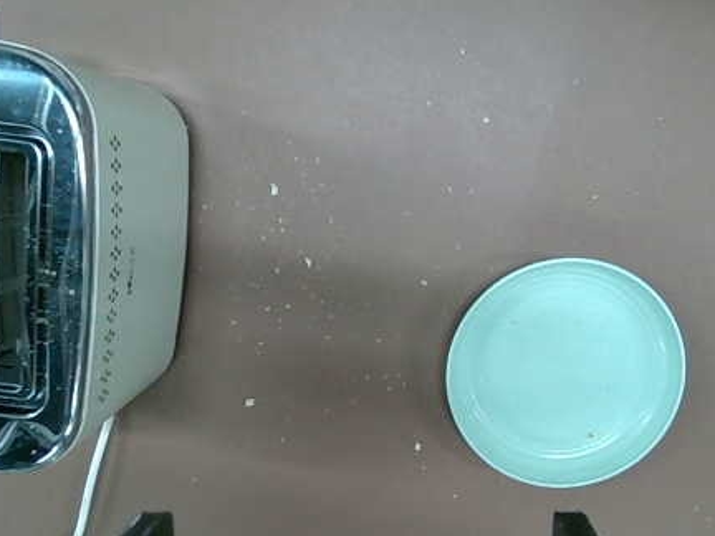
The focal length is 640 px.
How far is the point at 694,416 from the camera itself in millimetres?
536

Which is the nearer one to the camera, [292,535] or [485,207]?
[485,207]

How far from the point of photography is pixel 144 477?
585 mm

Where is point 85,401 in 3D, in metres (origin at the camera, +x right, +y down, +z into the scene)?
(-0.162, 0.080, 0.392)

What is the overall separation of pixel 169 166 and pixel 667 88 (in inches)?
15.39

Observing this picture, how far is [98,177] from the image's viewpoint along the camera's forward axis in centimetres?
37.1

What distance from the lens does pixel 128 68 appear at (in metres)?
0.530

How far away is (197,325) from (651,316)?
0.382 meters

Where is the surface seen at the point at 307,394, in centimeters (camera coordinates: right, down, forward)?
(-4.3, 11.0, 56.1)

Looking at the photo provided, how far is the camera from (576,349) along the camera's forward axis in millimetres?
531

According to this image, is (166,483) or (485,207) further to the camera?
(166,483)

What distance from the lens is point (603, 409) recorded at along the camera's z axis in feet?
1.762

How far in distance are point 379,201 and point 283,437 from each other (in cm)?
22.5

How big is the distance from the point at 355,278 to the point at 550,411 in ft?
0.668

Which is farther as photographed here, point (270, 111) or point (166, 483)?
point (166, 483)

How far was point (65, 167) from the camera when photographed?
35.9 centimetres

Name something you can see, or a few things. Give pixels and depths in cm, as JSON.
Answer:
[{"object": "mint plate", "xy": [566, 369], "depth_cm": 53.4}]

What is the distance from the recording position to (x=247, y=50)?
52.1cm
